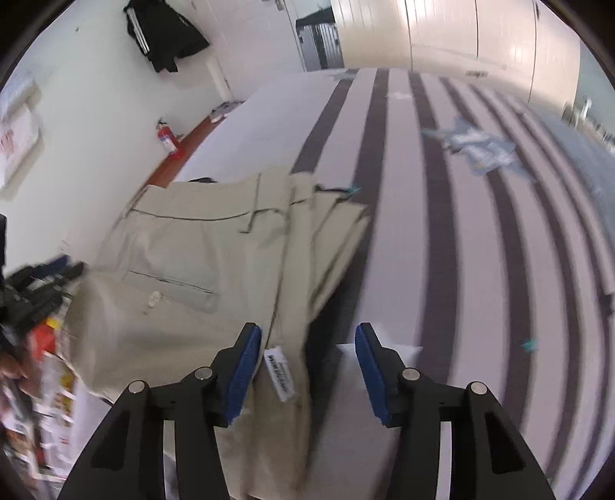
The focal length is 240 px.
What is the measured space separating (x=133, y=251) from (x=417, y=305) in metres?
0.28

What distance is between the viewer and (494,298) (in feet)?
0.59

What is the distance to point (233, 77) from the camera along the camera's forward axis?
1548 mm

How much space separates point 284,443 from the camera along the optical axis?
0.11 m

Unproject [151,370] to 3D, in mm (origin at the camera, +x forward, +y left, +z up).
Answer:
(119, 101, -67)

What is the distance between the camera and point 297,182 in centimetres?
19.3

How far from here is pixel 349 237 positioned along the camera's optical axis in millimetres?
172

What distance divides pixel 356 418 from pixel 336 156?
0.33 m

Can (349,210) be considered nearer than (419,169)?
Yes

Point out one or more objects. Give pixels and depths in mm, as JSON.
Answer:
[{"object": "white label", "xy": [278, 373], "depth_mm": 120}, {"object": "trousers", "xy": [185, 250], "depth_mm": 173}]

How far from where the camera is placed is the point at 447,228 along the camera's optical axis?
229mm

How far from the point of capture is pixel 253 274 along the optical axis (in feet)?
0.50

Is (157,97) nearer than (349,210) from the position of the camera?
No

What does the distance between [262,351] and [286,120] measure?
467mm

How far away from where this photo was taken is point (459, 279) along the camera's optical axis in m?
0.20

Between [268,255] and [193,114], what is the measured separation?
6.755ft

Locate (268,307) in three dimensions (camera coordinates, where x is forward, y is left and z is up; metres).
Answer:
(0.138, 0.023, -0.024)
